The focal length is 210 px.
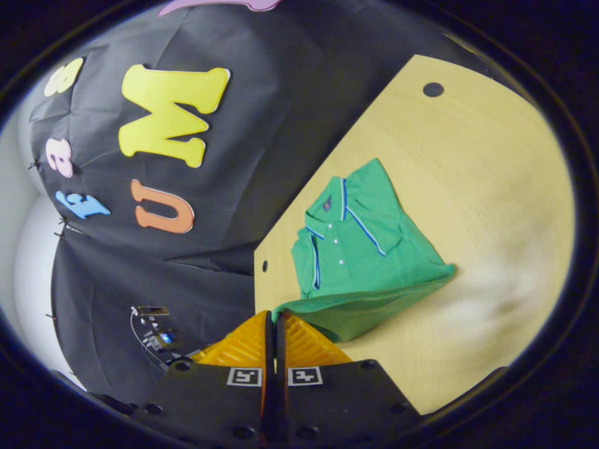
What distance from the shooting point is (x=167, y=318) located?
0.878m

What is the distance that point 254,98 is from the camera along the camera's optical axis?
15.38 inches

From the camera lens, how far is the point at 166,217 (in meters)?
0.706

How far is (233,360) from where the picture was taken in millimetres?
70

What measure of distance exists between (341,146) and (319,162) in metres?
0.097

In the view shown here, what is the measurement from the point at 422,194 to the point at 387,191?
0.259ft

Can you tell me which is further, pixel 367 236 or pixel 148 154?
pixel 148 154

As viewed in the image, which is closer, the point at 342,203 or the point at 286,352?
the point at 286,352

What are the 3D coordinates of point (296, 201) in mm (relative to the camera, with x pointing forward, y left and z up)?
(708, 11, 91)

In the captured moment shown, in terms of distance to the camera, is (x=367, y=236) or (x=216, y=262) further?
(x=216, y=262)

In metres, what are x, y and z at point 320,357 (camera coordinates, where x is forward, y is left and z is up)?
(0.077, -0.013, -0.073)

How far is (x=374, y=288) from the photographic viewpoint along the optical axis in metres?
0.332

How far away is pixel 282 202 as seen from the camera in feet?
2.387

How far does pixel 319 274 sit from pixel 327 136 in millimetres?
427

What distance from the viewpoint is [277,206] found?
74.4cm

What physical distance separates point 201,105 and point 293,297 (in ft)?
2.180

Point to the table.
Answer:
(485, 187)

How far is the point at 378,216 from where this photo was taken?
36.7 cm
